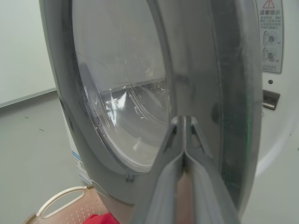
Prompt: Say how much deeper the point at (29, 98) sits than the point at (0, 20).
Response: 28.0 centimetres

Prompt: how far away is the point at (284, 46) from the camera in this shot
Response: 18.0 centimetres

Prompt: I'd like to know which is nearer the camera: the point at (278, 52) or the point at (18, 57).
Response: the point at (278, 52)

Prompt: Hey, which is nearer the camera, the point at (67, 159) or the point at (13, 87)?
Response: the point at (67, 159)

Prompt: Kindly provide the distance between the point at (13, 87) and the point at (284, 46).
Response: 120.5 centimetres

